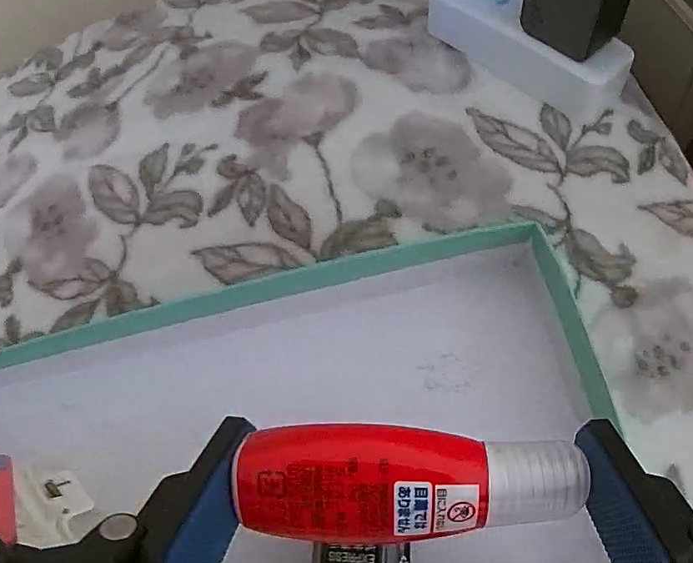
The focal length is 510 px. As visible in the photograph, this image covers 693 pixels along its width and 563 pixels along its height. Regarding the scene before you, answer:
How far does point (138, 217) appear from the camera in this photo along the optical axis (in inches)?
10.08

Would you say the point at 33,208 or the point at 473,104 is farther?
the point at 33,208

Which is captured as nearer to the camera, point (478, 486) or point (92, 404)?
point (478, 486)

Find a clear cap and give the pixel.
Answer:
(539,478)

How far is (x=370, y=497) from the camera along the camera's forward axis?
9.5cm

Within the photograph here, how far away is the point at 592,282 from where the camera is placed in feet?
0.662

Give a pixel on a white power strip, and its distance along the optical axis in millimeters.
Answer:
(528, 49), 233 millimeters

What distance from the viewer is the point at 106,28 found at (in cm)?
35.2

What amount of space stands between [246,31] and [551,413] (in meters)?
0.294

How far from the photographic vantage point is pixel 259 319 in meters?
0.211

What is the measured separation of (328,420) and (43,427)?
143mm

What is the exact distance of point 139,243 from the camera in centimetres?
24.9

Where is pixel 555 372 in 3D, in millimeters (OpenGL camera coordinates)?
(81, -36, -186)

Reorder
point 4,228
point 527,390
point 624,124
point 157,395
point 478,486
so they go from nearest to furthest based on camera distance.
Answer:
1. point 478,486
2. point 527,390
3. point 157,395
4. point 624,124
5. point 4,228

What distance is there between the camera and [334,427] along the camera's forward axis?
0.104 metres

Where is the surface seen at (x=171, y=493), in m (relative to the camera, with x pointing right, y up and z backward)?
(-0.033, -0.038, -0.085)

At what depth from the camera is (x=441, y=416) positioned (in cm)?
18.7

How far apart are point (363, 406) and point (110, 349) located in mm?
116

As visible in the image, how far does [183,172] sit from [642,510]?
10.05 inches
